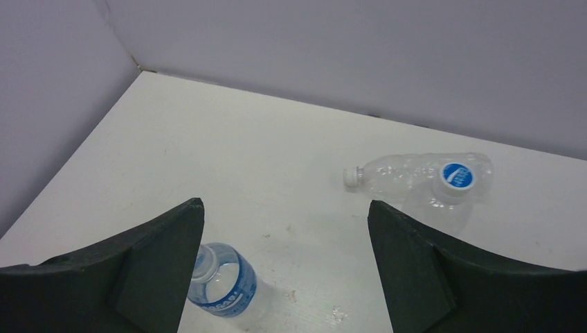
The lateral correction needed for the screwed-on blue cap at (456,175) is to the right.
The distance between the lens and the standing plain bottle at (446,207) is 11.3 inches.
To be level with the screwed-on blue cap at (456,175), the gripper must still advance 3.1 inches.
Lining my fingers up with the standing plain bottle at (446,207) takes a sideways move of 6.0 inches right.
